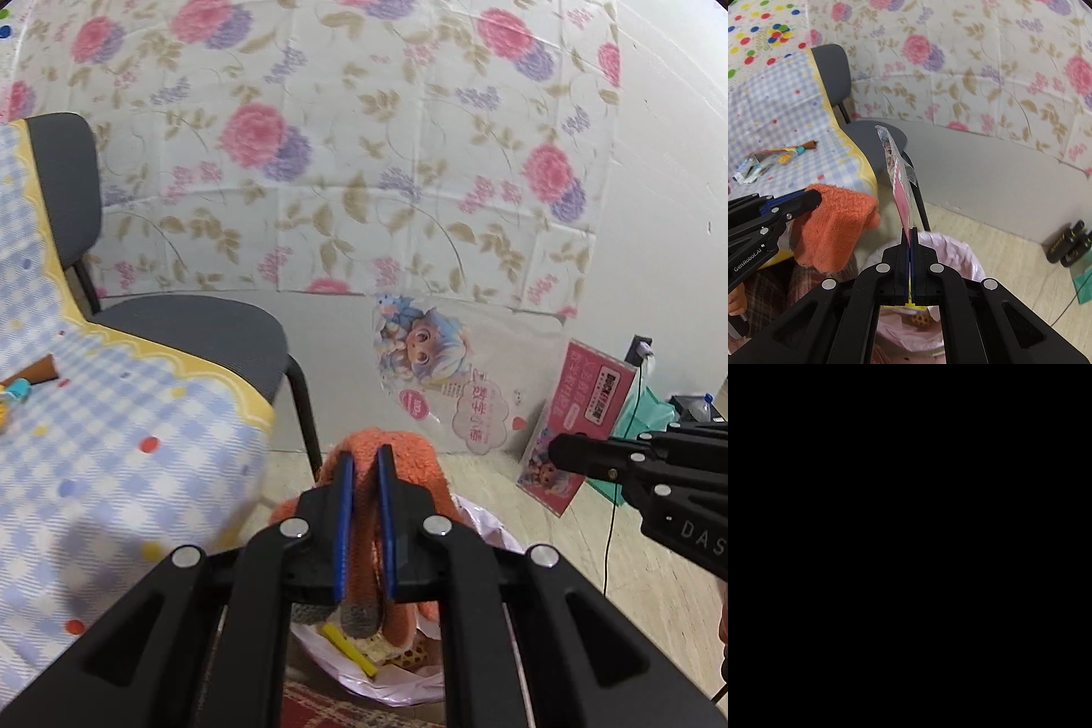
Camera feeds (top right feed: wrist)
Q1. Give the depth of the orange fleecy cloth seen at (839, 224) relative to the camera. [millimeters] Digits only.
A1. 150

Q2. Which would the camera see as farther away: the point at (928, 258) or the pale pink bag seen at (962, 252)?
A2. pale pink bag seen at (962, 252)

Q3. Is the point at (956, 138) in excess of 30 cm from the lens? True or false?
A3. True

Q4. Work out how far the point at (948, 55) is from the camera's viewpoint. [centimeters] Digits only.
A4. 40

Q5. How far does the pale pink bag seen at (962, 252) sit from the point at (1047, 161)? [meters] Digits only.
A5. 0.39

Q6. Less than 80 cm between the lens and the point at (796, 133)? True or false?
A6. True

